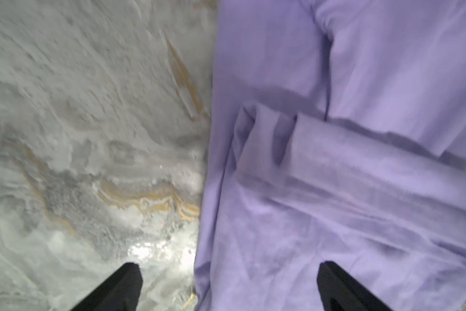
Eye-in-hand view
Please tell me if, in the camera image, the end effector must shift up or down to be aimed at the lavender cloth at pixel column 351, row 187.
up
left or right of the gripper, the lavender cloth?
right
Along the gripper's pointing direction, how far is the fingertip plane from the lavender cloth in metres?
approx. 0.047 meters
